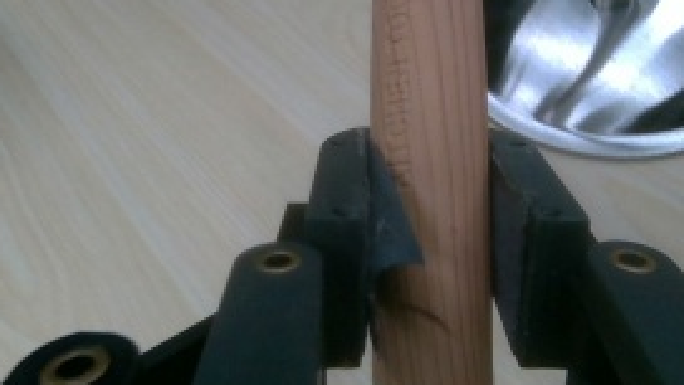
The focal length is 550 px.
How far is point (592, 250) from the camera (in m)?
0.073
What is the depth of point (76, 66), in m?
0.306
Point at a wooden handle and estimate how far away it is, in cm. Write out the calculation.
Position in the image: (428, 71)
Opposite edges: (373, 117), (486, 116)
Apparent size = sqrt((486 - 373)^2 + (117 - 116)^2) = 113 px
True size: about 1.9 cm
Distance from the camera = focal length * true size / apparent size = 550 * 1.9 / 113 = 9.2 cm
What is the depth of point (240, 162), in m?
0.246
